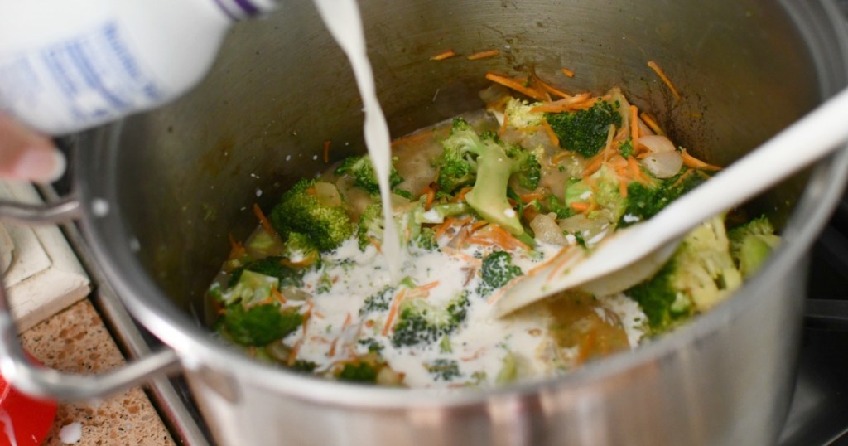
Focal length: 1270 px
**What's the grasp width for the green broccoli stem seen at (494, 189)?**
0.7 inches.

